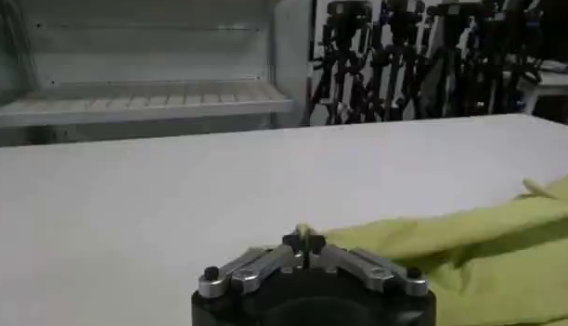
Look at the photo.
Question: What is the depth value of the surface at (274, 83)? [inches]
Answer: 51.0 in

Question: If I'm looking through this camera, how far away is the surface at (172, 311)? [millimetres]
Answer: 231 mm

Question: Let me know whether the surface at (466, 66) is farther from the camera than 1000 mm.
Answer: Yes

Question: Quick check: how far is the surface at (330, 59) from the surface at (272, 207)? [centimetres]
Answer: 101.4 cm

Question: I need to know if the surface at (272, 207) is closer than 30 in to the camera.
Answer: Yes

